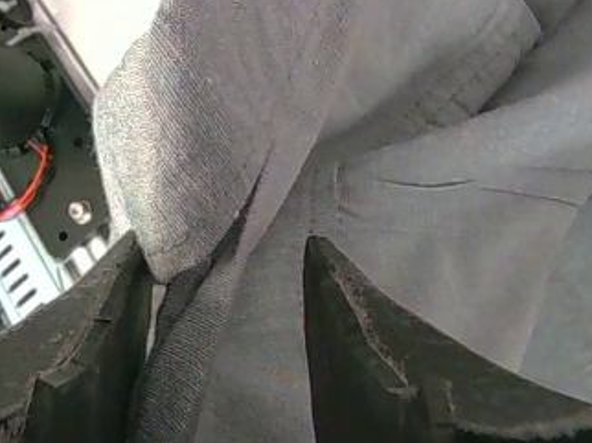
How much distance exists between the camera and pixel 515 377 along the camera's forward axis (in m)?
0.083

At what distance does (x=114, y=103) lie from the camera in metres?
0.134

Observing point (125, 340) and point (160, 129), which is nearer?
point (125, 340)

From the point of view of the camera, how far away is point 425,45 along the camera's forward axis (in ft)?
0.810

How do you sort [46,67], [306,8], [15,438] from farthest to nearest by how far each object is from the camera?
[46,67] > [306,8] > [15,438]

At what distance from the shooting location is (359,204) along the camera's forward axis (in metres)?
0.227

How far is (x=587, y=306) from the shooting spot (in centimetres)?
34.6

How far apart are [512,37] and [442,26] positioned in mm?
43

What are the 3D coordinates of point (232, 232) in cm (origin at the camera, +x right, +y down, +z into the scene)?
(-1.3, 0.2, 14.4)

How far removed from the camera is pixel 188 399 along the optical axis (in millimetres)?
122

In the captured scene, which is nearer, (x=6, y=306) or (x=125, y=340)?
(x=125, y=340)

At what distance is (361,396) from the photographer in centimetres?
8.9

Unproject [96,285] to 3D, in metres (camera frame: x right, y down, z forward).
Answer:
(-0.031, 0.010, 0.110)

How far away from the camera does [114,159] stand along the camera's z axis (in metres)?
0.136

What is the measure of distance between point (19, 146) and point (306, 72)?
1.040 feet

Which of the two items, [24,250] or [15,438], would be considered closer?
[15,438]

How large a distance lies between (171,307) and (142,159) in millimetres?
28

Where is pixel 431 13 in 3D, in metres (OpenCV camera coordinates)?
(0.046, -0.071, 0.246)

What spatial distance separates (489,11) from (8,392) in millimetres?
240

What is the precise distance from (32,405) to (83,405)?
0.011 metres

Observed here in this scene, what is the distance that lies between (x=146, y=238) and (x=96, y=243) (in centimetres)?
30.6

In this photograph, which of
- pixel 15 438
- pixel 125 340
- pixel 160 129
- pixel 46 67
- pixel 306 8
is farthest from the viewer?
pixel 46 67

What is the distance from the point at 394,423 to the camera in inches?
2.84
